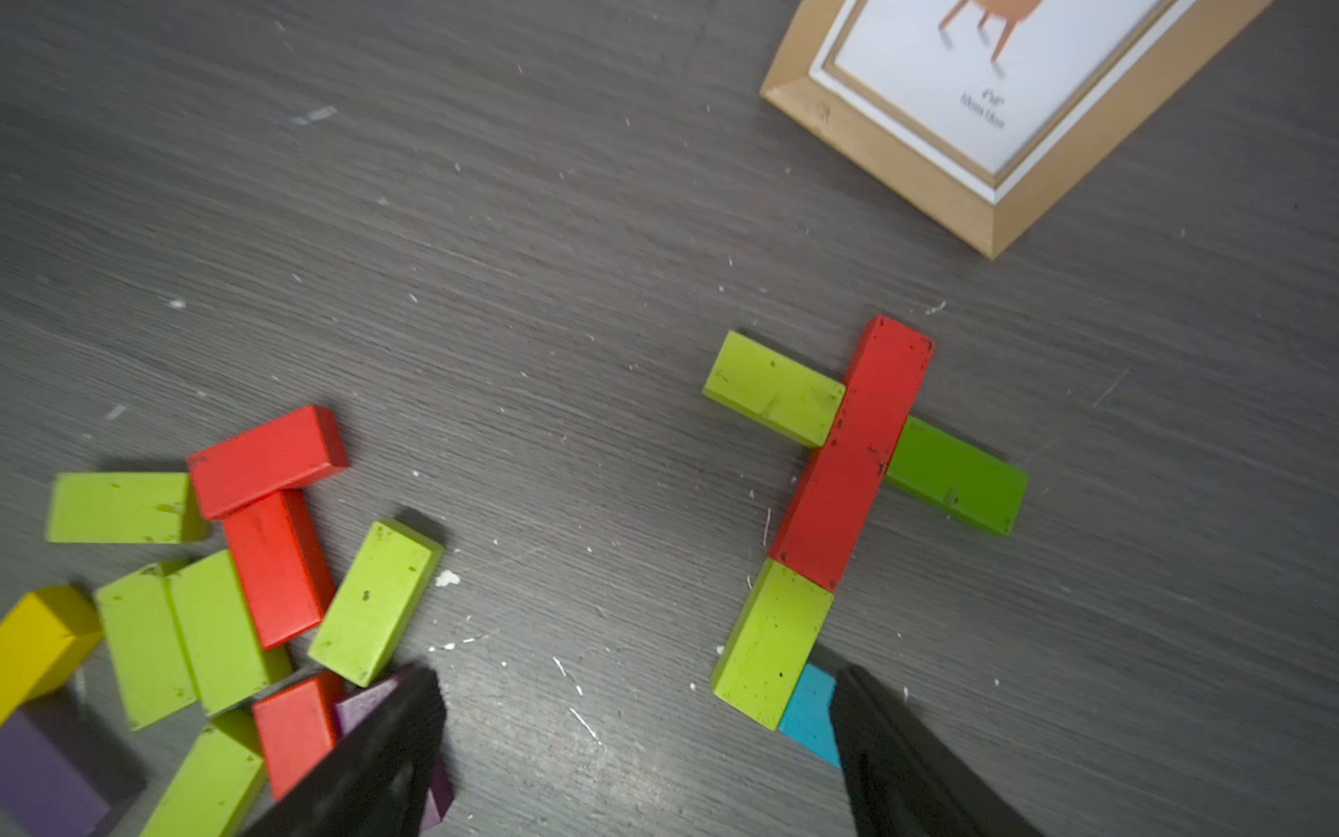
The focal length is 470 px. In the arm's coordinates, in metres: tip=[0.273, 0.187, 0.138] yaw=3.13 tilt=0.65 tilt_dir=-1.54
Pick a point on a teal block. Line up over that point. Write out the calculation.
Teal block: pixel (809, 713)
Going straight down, the gripper lands at: (656, 591)
Gap right in the image ≈ 0.066 m
Gap up in the image ≈ -0.044 m
Image right, in the arm's axes = (cos(yaw), sin(yaw)) = (cos(3.13), sin(3.13)) = (-1.000, 0.012)
Image up, in the arm's axes = (-sin(yaw), cos(yaw)) = (-0.012, -1.000)
Move = gap right * image right + gap up * image up = 0.066 * (-1.000, 0.012) + (-0.044) * (-0.012, -1.000) = (-0.065, 0.045) m
New position = tip + move = (0.273, 0.187) + (-0.065, 0.045) = (0.208, 0.232) m
Distance to move = sqrt((-0.065)^2 + 0.045^2) = 0.079 m
Lined up to begin with (within 0.02 m)? 0.079 >= 0.02, so no
